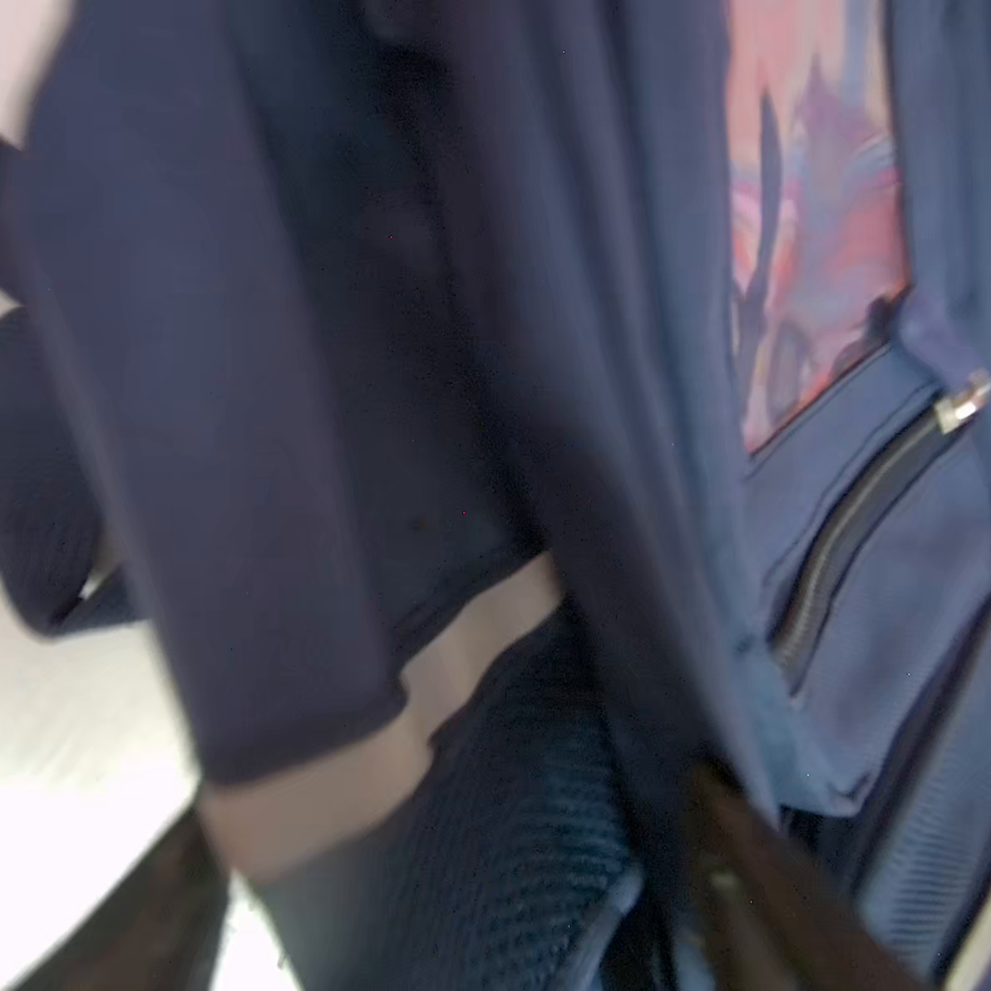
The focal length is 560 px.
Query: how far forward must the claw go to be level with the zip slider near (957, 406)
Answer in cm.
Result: 8.0 cm along the approach axis.
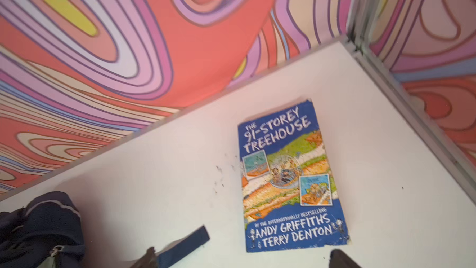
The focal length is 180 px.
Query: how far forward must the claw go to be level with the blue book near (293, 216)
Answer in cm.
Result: 12.5 cm along the approach axis.
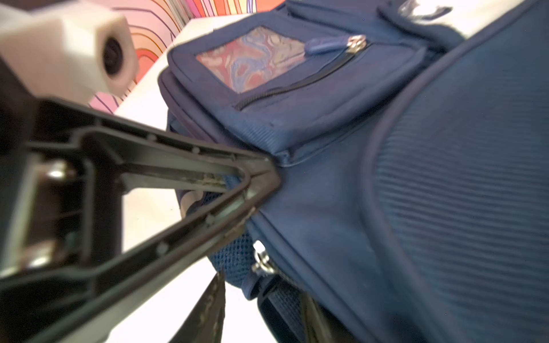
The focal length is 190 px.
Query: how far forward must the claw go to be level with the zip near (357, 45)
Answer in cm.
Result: 8.6 cm along the approach axis.
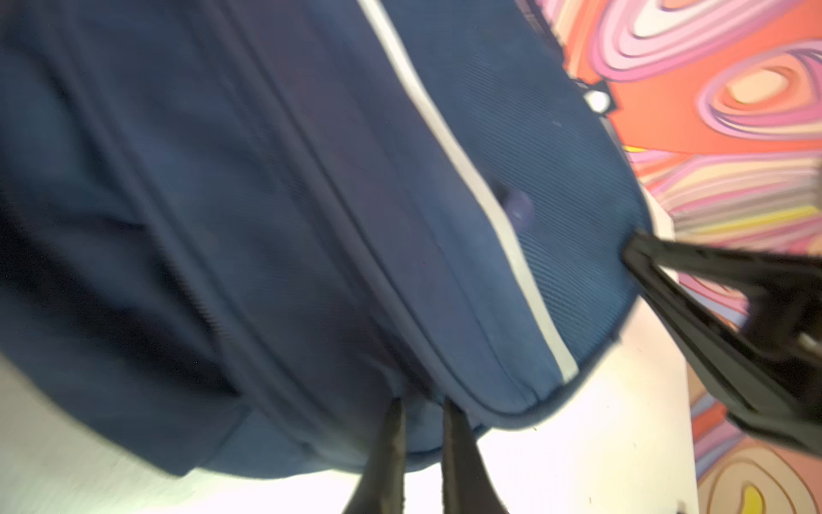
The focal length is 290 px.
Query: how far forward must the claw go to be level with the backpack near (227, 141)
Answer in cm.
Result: 1.6 cm along the approach axis.
